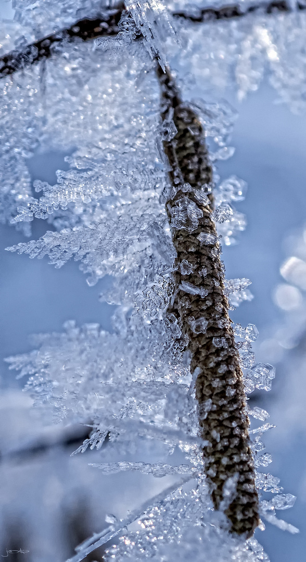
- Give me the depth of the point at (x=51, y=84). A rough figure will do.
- 4 centimetres
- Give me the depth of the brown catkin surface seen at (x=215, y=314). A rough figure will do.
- 3 centimetres
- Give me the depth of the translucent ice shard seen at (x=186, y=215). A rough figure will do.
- 3 centimetres
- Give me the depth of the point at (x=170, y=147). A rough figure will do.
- 3 centimetres
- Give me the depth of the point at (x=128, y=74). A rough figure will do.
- 4 centimetres
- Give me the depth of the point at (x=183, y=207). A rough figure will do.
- 3 centimetres
